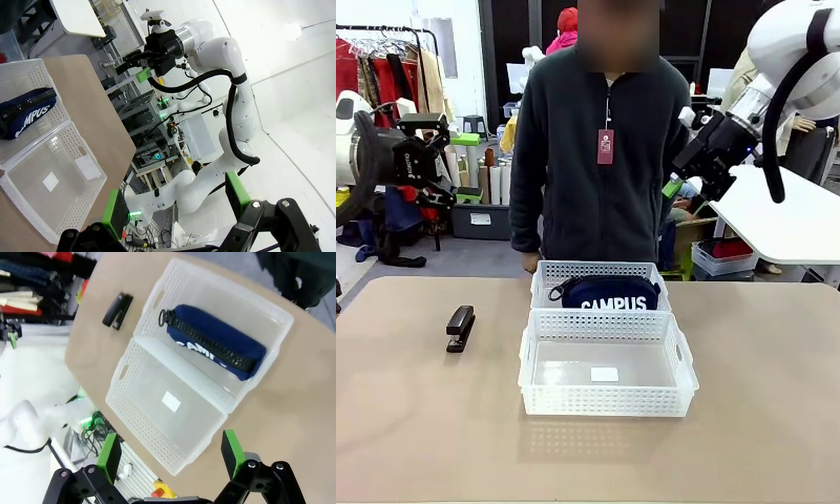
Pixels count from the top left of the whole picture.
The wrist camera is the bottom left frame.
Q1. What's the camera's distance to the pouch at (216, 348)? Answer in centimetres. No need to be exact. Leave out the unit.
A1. 32

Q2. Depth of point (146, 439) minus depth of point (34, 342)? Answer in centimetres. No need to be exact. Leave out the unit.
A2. -98

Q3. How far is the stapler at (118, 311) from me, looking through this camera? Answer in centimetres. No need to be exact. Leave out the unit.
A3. 53

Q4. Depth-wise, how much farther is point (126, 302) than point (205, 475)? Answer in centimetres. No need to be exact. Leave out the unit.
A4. 7

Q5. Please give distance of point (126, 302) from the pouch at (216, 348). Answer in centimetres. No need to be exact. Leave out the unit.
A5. 35

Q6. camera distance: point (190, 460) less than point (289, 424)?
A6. no

